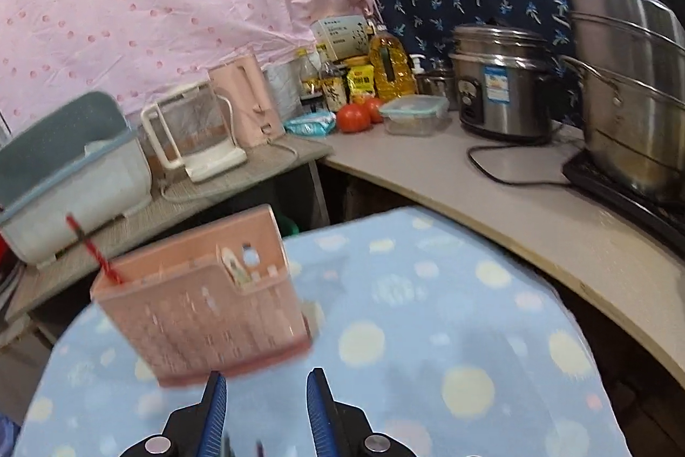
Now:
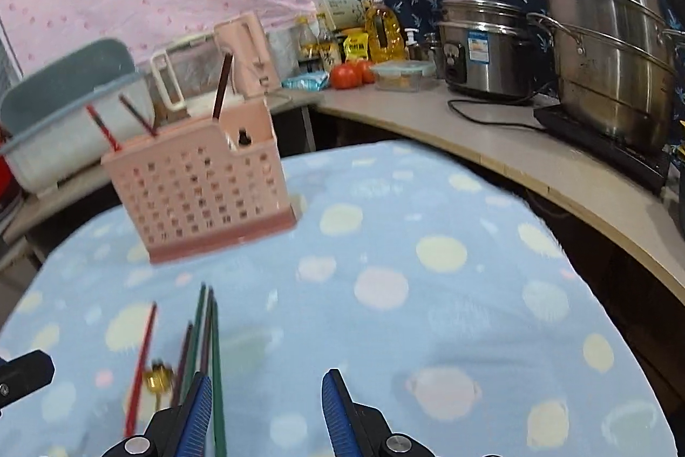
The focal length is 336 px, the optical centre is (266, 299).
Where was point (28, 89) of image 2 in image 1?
[16, 151]
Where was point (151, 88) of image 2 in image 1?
[145, 141]
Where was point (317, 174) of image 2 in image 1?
[332, 265]
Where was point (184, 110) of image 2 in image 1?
[183, 168]
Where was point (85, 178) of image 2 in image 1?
[82, 256]
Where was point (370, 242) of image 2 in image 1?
[392, 378]
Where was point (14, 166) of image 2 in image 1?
[8, 239]
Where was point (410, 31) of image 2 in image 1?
[416, 57]
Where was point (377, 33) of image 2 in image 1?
[383, 65]
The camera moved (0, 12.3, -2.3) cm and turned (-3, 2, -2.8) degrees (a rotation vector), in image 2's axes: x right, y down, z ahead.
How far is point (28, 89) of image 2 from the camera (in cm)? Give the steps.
In image 1: (16, 151)
Lens distortion: too large to triangulate
Depth by eye ≈ 58.7 cm
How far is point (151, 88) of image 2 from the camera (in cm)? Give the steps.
In image 1: (145, 141)
Lens distortion: too large to triangulate
Depth by eye ≈ 69.5 cm
